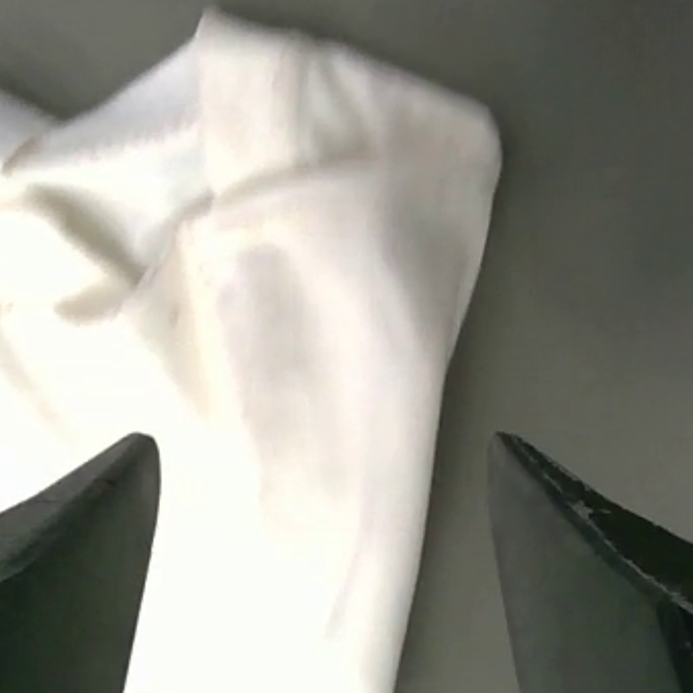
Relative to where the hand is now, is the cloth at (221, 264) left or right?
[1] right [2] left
[2] left
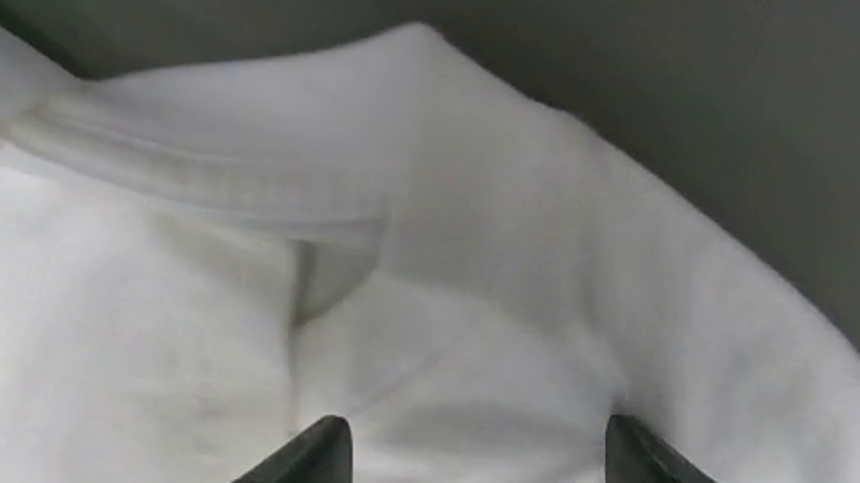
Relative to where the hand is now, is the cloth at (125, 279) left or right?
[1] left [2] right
[1] left
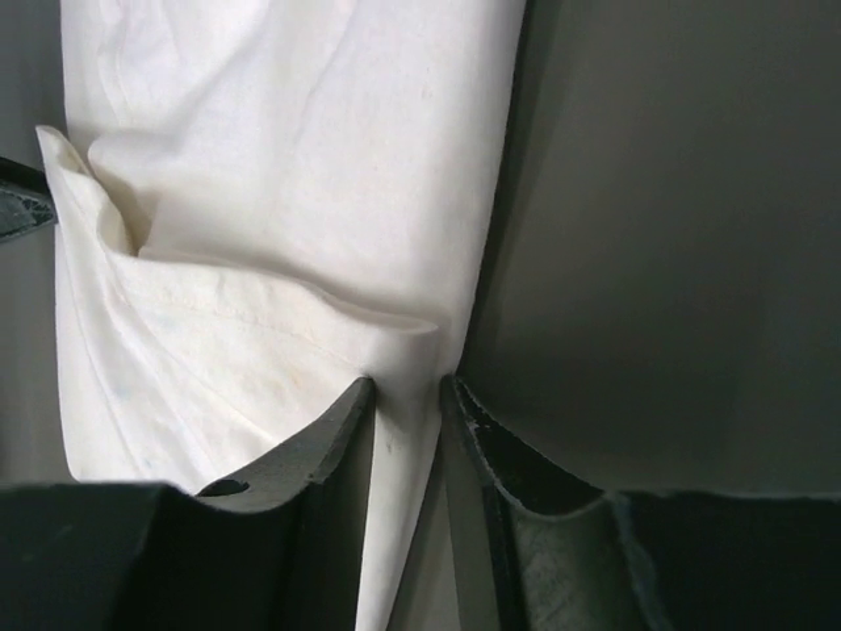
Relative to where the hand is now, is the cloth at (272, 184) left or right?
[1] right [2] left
[2] left
